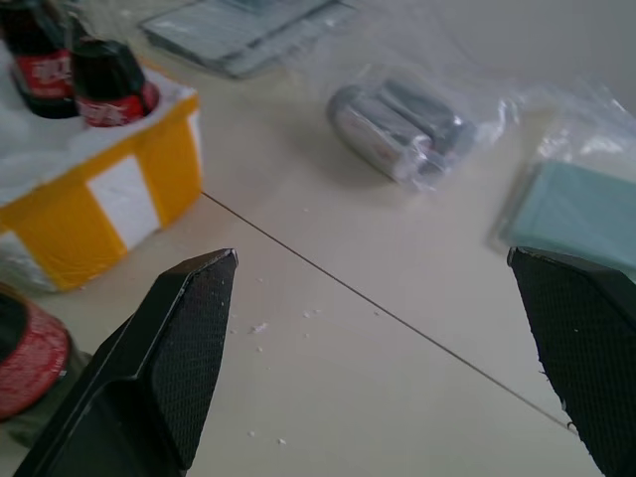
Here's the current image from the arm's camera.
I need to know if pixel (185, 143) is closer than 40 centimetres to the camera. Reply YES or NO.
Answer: YES
